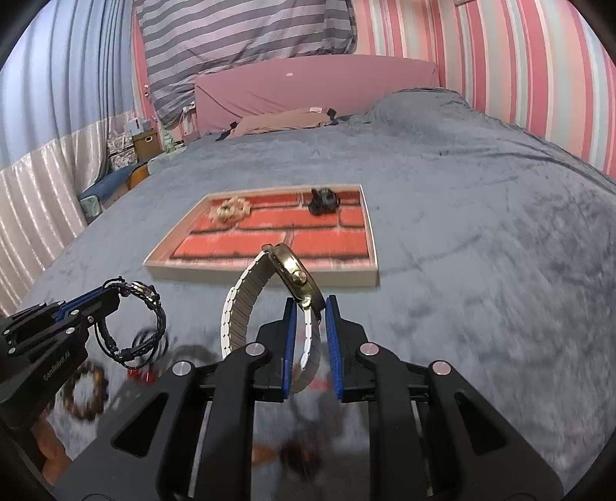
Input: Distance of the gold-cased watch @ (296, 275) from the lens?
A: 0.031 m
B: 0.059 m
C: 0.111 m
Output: C: 0.111 m
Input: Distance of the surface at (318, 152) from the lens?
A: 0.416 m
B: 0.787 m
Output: B: 0.787 m
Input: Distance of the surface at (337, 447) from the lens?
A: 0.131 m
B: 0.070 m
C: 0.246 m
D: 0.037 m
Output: A: 0.131 m
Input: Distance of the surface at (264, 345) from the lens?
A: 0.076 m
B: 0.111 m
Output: A: 0.076 m
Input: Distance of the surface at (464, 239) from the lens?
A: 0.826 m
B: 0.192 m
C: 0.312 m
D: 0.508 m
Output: C: 0.312 m
